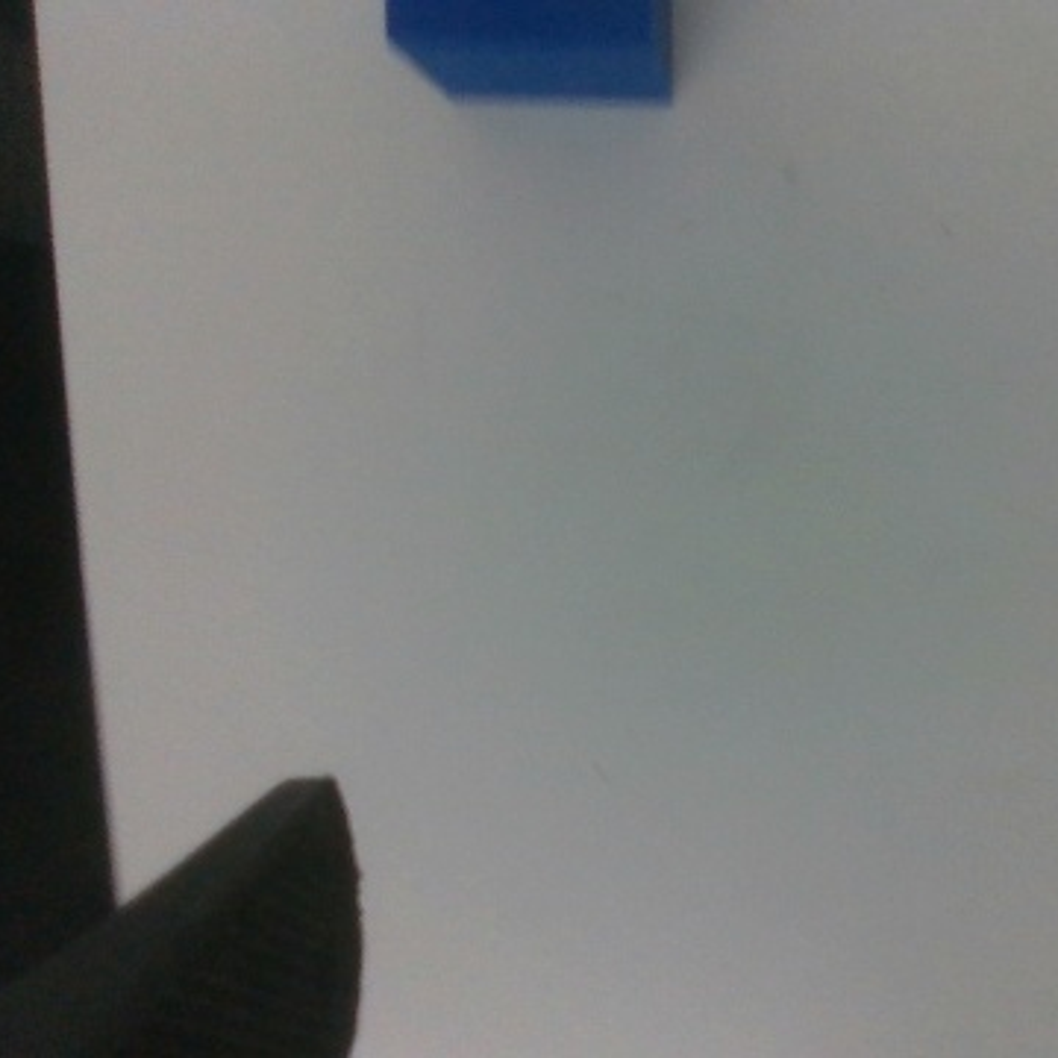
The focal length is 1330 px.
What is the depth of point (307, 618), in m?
0.31
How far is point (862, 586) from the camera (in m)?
0.30
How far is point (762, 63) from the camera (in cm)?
29.2
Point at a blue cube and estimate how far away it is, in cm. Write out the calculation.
Position in the image: (524, 48)
Edge pixels: (407, 51), (668, 51)
Apparent size = 668 - 407 = 261 px
Physical size: about 4.8 cm
Depth = focal length * physical size / apparent size = 1330 * 4.8 / 261 = 24.5 cm
